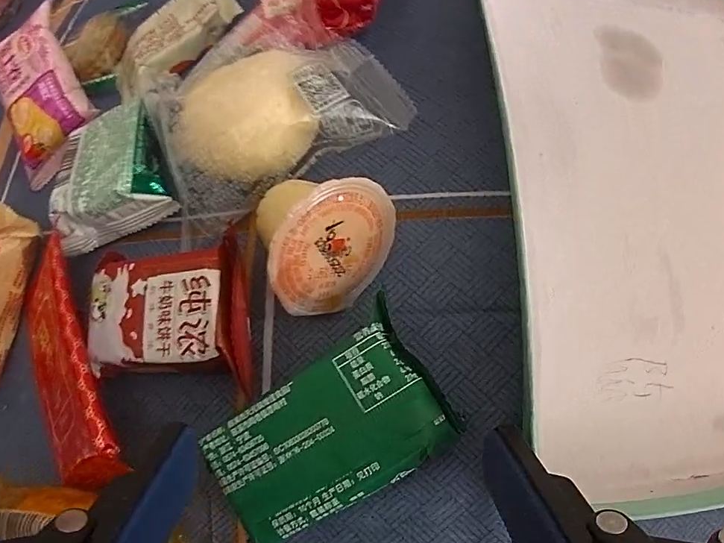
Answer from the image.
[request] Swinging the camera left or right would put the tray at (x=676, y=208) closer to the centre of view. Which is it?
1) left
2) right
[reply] 2
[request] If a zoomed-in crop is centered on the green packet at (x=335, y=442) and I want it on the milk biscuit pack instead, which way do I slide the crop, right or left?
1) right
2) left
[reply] 2
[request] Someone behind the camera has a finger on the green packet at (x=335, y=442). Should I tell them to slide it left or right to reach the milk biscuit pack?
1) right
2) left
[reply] 2
